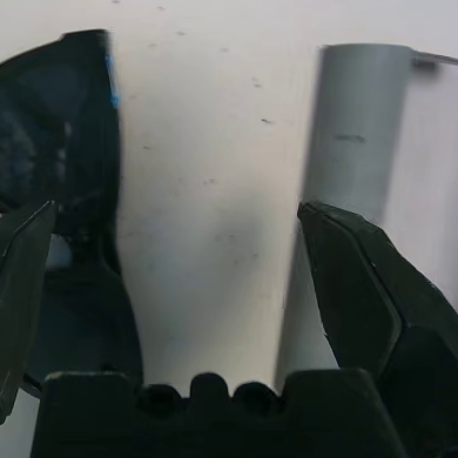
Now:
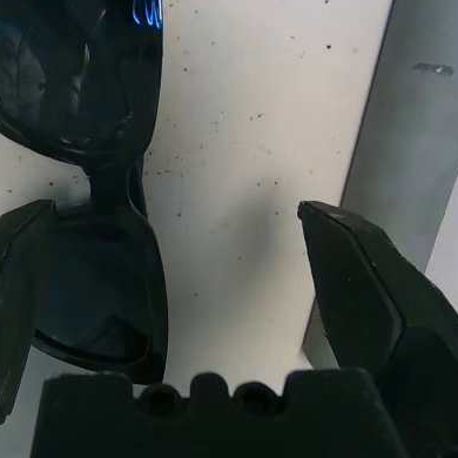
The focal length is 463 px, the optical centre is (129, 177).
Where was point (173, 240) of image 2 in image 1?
[146, 291]
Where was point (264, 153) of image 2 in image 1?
[220, 212]
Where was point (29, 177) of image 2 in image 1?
hidden
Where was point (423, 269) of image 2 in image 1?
hidden
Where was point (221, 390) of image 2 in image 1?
on the gripper
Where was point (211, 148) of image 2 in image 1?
[173, 211]
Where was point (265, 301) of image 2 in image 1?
[234, 342]
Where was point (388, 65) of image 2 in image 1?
[316, 133]
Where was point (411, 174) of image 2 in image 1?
hidden
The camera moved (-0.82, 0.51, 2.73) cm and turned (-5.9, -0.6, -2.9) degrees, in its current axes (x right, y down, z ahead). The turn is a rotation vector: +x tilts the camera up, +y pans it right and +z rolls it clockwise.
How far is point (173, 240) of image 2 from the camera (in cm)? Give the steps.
In image 1: (146, 291)
Lens distortion: small
Without the rotation = (146, 291) rotated by (5.9, 0.6, 2.9) degrees = (146, 242)
Disparity in x = 146 − 173 = -27 px
Pixels from centre = 146 − 129 = 17 px
Depth = (focal length × move right − pixels from centre × move ahead) ÷ disparity = (463 × (-0.82) − 17 × 2.73) ÷ (-27) = (-379.66 − 46.41) ÷ (-27) = -426.07 ÷ (-27) = 15.8 cm
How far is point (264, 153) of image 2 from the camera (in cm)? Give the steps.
In image 1: (220, 212)
Lens distortion: small
Without the rotation = (220, 212) rotated by (5.9, 0.6, 2.9) degrees = (224, 169)
Disparity in x = 224 − 264 = -40 px
Pixels from centre = 224 − 129 = 95 px
Depth = (focal length × move right − pixels from centre × move ahead) ÷ disparity = (463 × (-0.82) − 95 × 2.73) ÷ (-40) = (-379.66 − 259.35) ÷ (-40) = -639.01 ÷ (-40) = 16.0 cm
